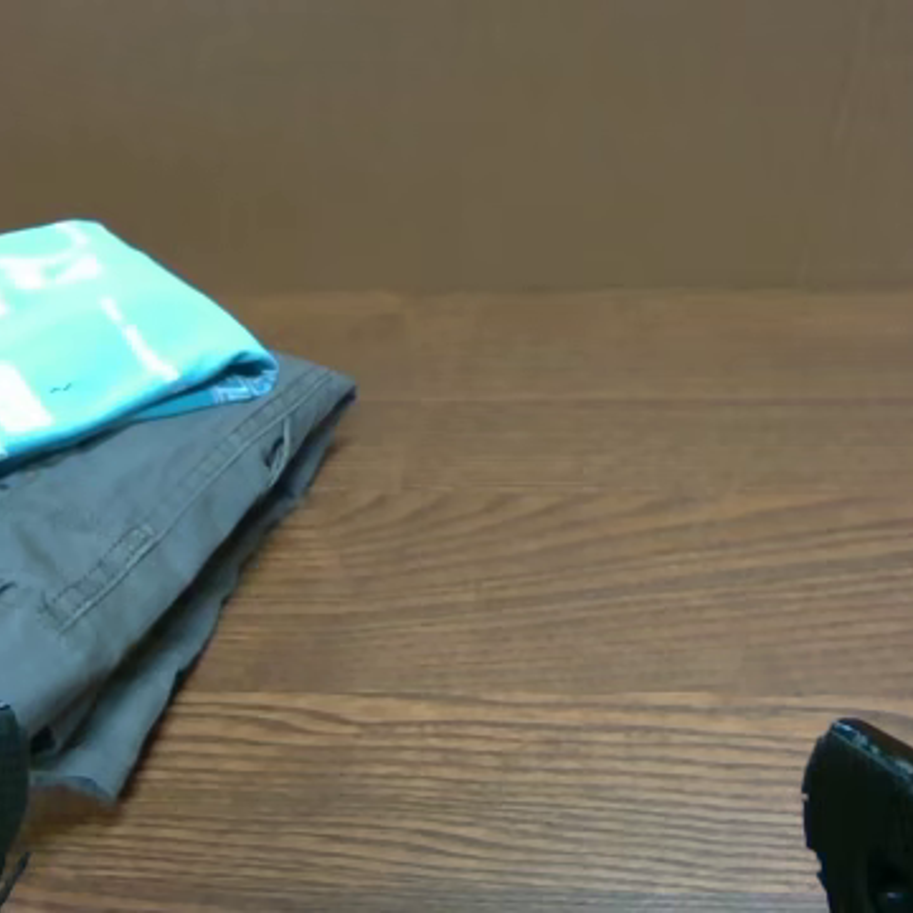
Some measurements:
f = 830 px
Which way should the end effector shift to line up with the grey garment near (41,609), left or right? left
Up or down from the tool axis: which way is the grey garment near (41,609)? down
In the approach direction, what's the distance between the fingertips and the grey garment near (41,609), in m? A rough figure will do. 0.13 m
